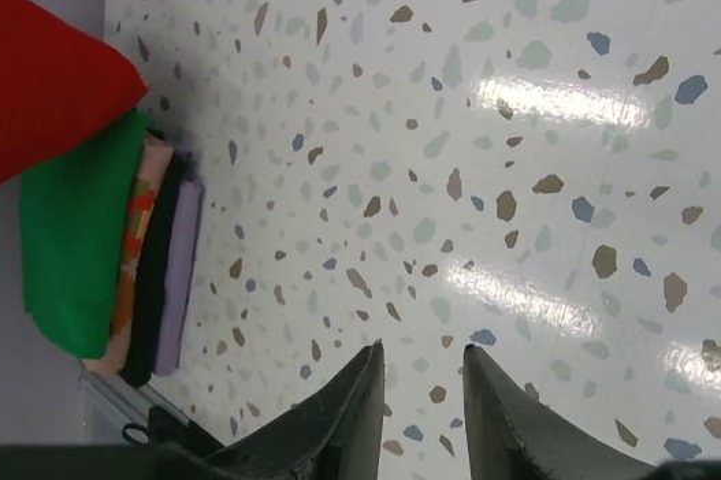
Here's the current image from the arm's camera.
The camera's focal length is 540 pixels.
Tell me whether the jaws would still fall short of the red cloth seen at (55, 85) once pushed 60 centimetres along their axis. -> nope
Is the red cloth left or right of the robot hand? -> To bring the tool in line with the red cloth, nudge it left.
